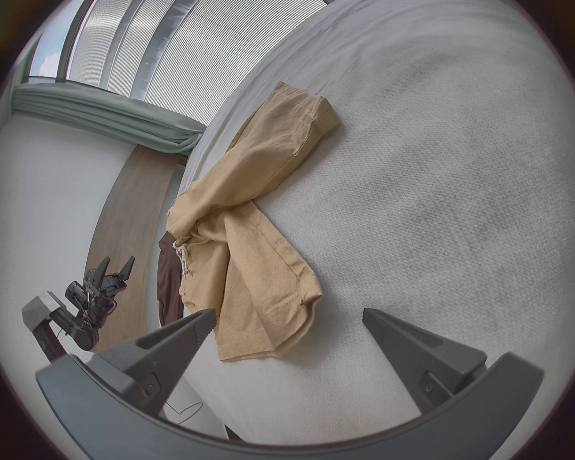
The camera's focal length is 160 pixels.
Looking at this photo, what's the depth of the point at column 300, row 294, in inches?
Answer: ~4.0 in
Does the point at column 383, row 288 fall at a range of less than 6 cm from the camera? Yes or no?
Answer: no
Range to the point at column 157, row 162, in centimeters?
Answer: ~97.2 cm
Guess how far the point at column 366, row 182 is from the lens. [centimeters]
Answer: ~10.1 cm
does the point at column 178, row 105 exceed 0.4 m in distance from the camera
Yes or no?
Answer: yes
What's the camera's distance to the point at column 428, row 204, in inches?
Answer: ~2.7 in
